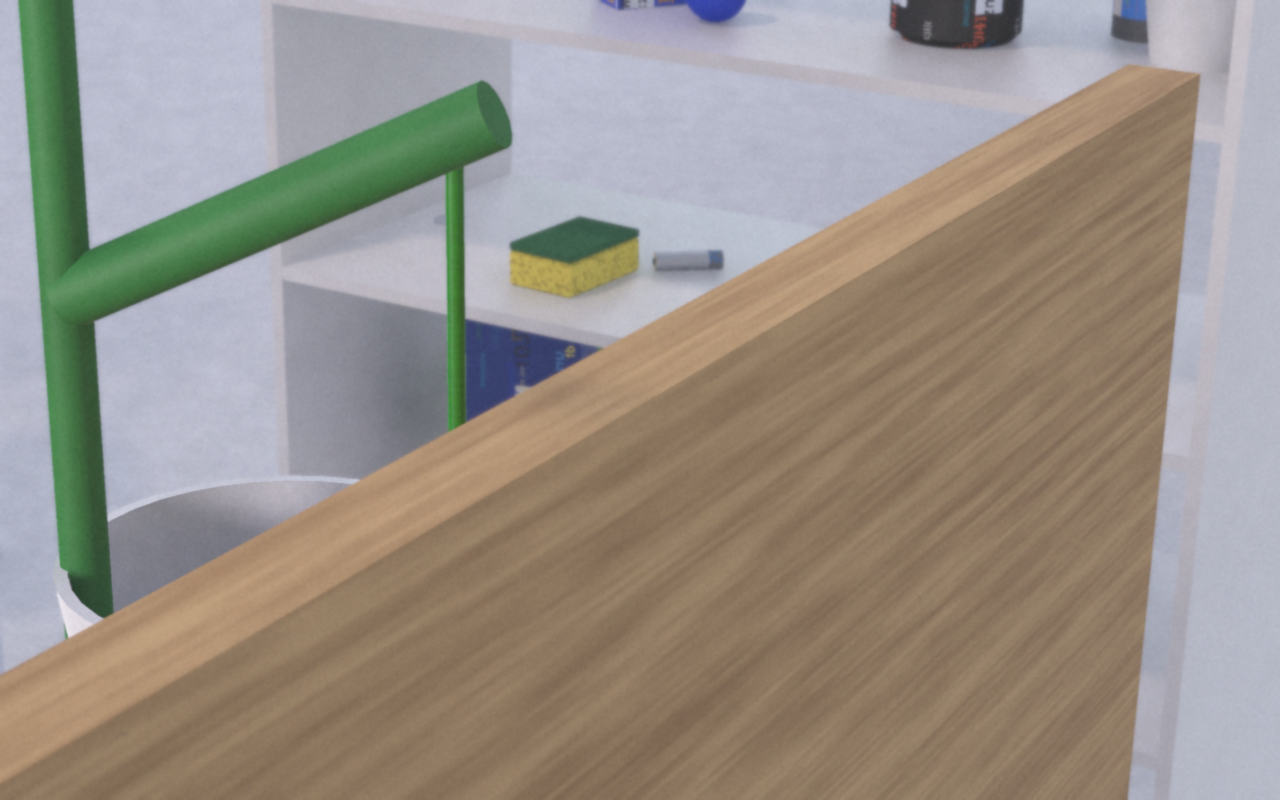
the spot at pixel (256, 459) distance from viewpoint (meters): 3.05
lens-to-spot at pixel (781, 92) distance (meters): 4.92
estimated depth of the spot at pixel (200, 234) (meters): 0.48
